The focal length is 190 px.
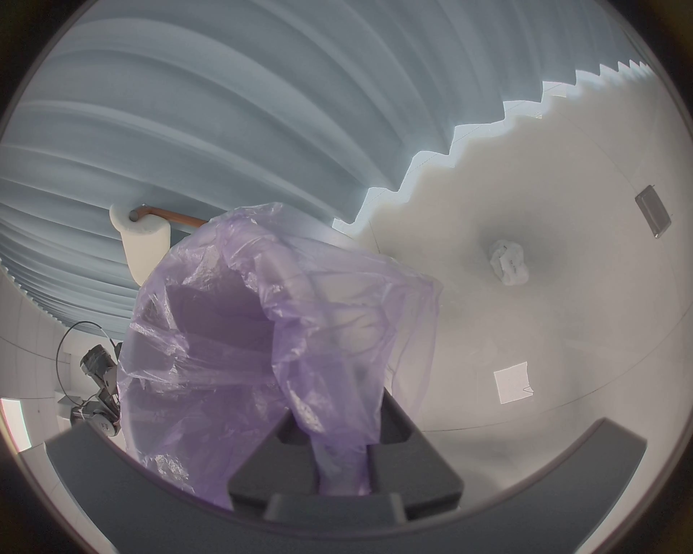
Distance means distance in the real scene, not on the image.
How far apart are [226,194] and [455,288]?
702 mm

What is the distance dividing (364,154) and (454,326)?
1.671 ft

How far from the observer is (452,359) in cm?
39.3

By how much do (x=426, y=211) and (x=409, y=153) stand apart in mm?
212

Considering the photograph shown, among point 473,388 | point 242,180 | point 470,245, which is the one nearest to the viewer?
point 473,388

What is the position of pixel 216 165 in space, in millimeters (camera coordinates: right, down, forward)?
(-386, -334, 436)

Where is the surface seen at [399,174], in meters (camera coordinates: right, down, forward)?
(0.174, -0.334, 0.546)

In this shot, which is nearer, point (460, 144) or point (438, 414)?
point (438, 414)

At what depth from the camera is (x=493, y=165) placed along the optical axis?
381 millimetres

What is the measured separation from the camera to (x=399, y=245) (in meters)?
0.570

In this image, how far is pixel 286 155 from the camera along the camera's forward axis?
0.449 m

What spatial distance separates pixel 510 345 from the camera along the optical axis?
307 mm

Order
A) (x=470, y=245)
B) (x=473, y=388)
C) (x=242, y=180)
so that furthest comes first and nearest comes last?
1. (x=242, y=180)
2. (x=470, y=245)
3. (x=473, y=388)

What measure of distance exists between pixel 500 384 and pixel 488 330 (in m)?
0.127

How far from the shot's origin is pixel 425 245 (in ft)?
1.660

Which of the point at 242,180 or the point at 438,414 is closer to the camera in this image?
the point at 438,414

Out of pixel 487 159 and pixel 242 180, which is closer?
pixel 487 159

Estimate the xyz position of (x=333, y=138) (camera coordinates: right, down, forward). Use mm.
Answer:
(-34, -380, 441)

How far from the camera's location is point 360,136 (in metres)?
0.411

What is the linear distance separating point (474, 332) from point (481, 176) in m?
0.414

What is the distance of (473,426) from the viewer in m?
0.309

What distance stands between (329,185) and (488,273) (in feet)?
1.701

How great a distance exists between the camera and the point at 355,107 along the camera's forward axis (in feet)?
1.198
